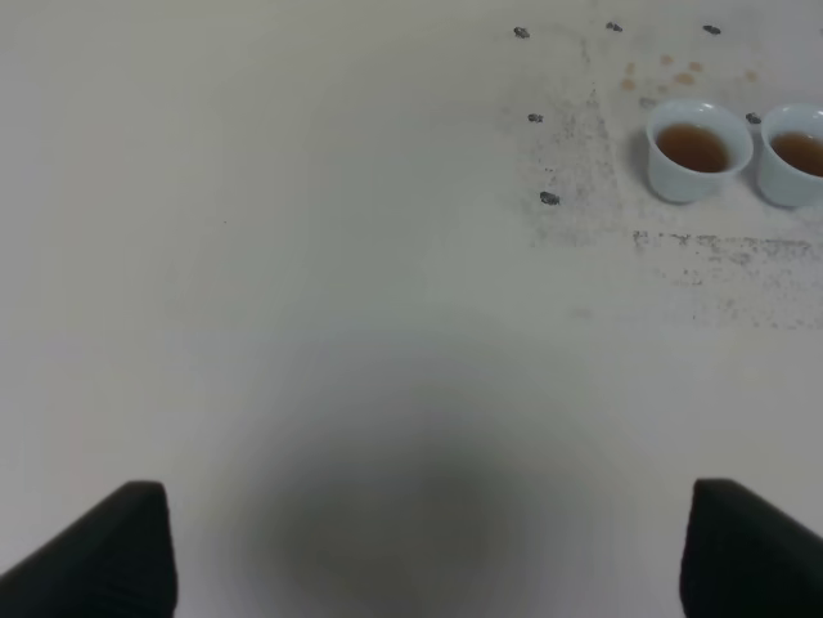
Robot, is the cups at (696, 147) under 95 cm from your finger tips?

Yes.

